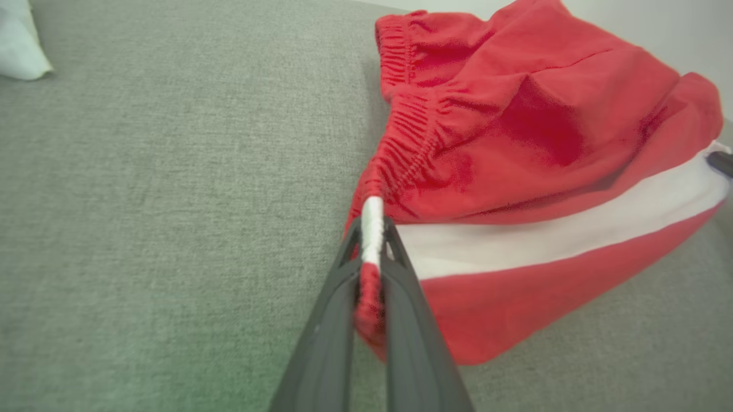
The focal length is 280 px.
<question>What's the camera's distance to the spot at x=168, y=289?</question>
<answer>3.8 inches.</answer>
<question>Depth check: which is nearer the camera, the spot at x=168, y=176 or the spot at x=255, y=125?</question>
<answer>The spot at x=168, y=176.</answer>
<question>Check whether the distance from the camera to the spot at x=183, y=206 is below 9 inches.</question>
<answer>Yep.</answer>
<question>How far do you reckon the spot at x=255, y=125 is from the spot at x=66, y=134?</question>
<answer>3.3 inches.</answer>
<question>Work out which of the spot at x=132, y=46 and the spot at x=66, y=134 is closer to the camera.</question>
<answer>The spot at x=66, y=134.</answer>
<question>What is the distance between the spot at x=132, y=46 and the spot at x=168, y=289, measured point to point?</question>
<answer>6.5 inches.</answer>
